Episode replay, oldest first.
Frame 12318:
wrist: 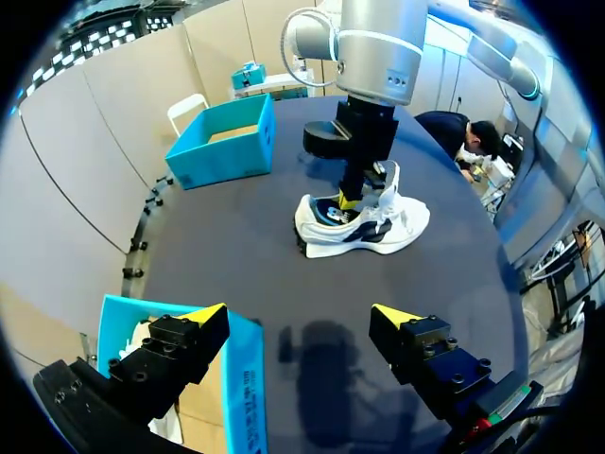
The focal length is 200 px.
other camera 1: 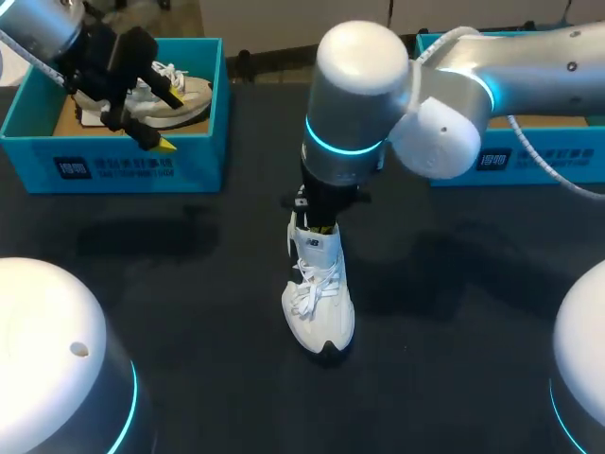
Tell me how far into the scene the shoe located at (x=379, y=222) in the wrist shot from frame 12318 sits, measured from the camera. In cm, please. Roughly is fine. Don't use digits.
Thirty-four centimetres

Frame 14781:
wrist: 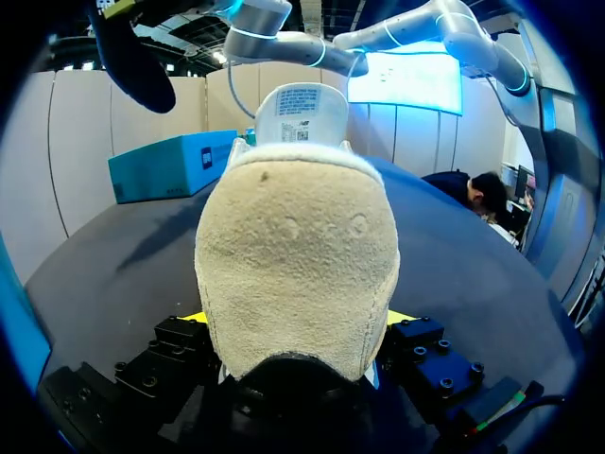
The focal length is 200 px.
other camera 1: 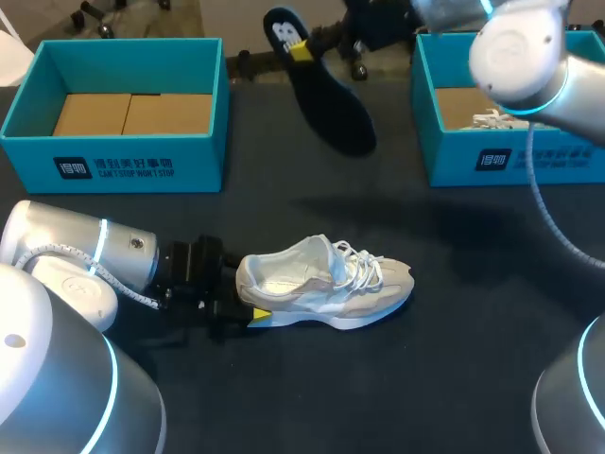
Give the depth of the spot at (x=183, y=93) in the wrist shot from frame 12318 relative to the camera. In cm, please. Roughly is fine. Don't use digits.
One hundred ninety centimetres

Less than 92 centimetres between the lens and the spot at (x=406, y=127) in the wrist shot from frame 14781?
No

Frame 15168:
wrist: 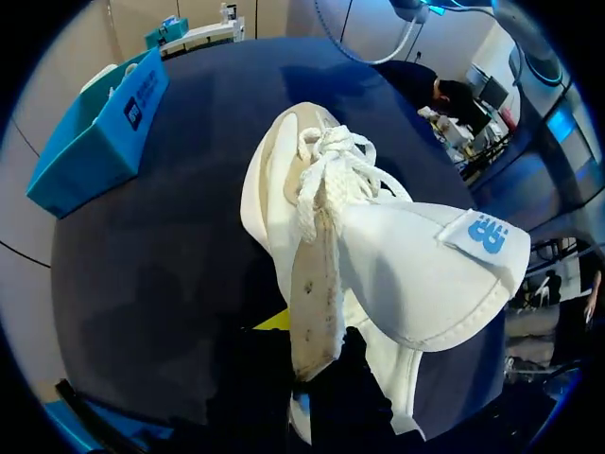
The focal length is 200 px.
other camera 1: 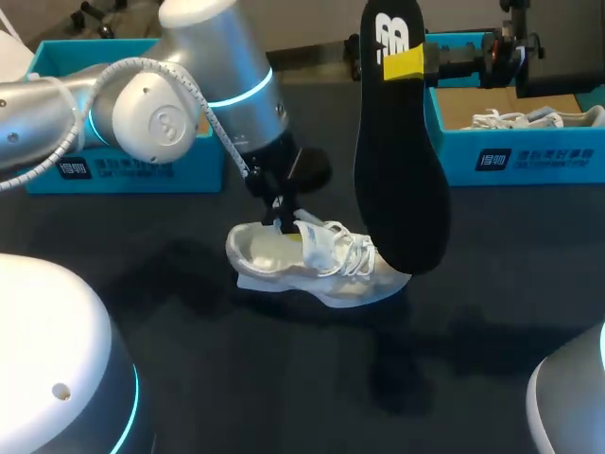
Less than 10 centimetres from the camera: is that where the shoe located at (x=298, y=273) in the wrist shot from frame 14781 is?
Yes

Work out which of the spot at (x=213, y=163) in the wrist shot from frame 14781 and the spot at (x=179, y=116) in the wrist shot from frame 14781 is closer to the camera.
The spot at (x=213, y=163) in the wrist shot from frame 14781

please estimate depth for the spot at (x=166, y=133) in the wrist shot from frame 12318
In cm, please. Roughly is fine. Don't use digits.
One hundred ninety-one centimetres

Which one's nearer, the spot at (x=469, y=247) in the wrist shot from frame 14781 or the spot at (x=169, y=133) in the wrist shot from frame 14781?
The spot at (x=469, y=247) in the wrist shot from frame 14781

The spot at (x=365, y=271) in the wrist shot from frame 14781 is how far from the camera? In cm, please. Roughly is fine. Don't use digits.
Six centimetres

